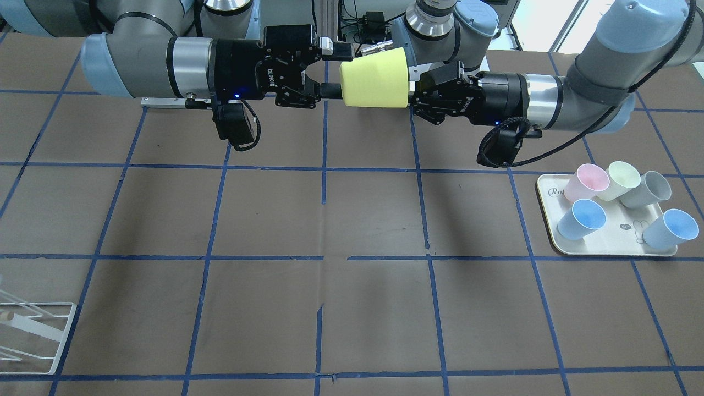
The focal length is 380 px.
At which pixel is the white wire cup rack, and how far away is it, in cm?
(60, 335), 73.3 cm
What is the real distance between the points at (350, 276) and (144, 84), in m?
0.537
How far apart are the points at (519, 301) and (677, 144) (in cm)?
70.0
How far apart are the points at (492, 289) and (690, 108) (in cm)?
90.3
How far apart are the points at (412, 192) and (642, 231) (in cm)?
55.1
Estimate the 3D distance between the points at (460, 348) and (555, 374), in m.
0.187
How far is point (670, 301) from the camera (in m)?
0.835
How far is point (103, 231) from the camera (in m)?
0.859
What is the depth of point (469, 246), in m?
0.881
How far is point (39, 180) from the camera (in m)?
0.913
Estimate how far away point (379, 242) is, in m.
0.874
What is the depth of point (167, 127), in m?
1.015
